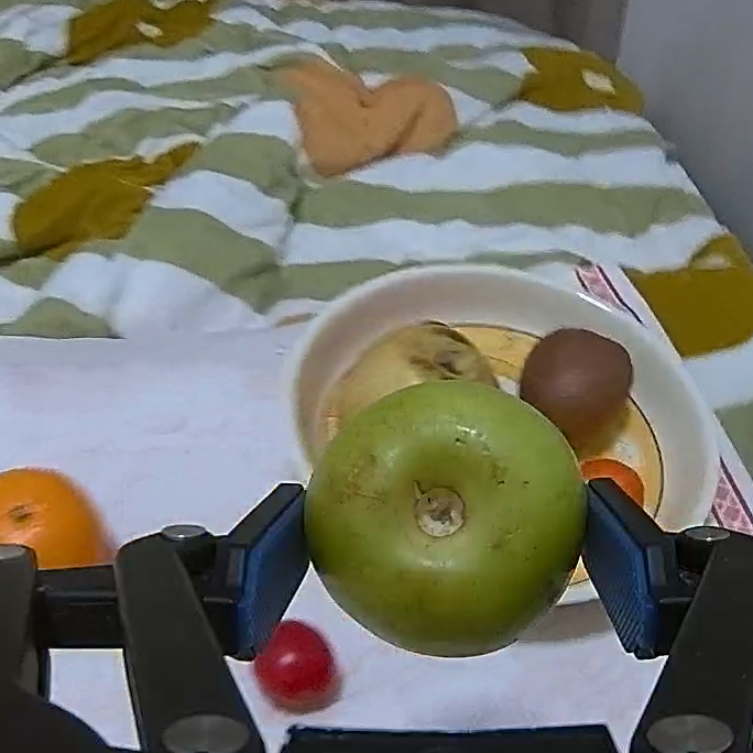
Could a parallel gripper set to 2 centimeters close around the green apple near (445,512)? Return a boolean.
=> false
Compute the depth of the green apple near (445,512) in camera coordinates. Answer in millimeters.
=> Estimated at 130 millimeters.
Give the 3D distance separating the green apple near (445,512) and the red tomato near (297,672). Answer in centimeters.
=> It comes to 17.3 centimeters.
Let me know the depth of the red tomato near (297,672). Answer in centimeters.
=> It's roughly 26.6 centimeters from the lens.
